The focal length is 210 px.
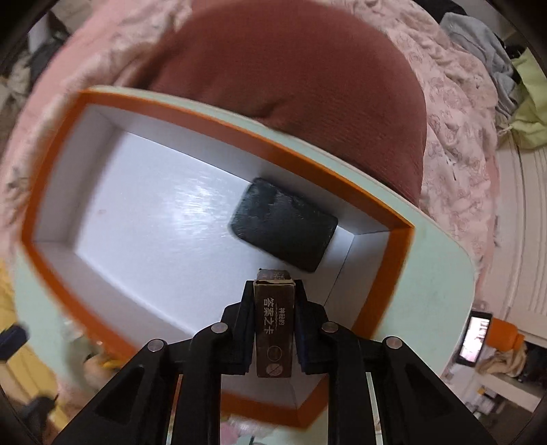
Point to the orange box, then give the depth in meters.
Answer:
(239, 137), 0.093 meters

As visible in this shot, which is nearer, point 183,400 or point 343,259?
point 183,400

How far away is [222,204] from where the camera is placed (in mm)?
148

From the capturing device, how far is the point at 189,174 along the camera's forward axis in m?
0.146

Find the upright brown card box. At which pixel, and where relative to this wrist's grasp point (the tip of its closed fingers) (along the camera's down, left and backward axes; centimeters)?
(273,329), offset (0.9, 0.1, 3.6)

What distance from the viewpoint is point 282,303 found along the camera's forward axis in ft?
0.309

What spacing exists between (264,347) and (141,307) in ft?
0.369

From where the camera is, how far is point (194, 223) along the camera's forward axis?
146 millimetres

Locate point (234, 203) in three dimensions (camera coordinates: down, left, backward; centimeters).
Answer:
(-2.1, 2.8, -14.8)

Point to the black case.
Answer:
[283,227]

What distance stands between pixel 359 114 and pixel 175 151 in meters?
0.143

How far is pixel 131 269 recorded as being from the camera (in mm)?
139

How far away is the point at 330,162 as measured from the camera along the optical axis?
155mm

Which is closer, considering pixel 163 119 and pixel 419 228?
pixel 163 119

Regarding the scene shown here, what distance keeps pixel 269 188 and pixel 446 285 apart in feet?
0.685

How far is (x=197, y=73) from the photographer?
131 millimetres

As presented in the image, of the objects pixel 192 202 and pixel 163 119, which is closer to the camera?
pixel 163 119

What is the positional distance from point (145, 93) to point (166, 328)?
22.3cm

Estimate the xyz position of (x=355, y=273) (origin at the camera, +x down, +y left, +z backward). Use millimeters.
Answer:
(27, -54, -130)

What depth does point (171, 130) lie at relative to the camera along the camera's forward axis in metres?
0.112
